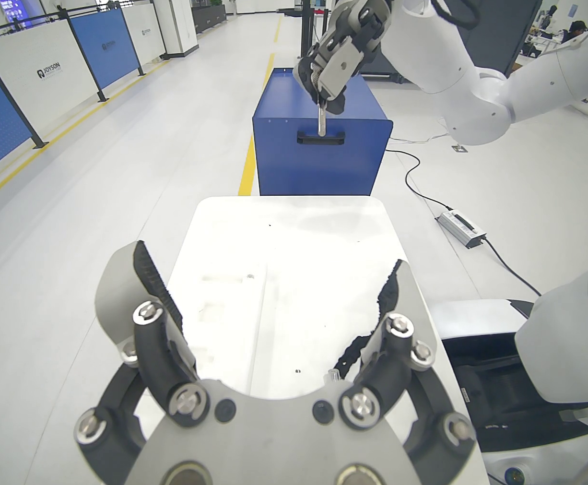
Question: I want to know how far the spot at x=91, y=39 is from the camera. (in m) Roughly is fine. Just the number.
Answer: 2.87

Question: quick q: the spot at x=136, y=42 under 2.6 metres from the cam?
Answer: no

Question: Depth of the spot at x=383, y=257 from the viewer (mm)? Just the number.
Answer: 608

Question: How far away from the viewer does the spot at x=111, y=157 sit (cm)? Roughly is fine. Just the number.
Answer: 211

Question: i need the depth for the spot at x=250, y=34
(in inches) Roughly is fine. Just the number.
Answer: 225

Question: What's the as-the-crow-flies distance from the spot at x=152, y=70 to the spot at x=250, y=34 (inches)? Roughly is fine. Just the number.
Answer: 115

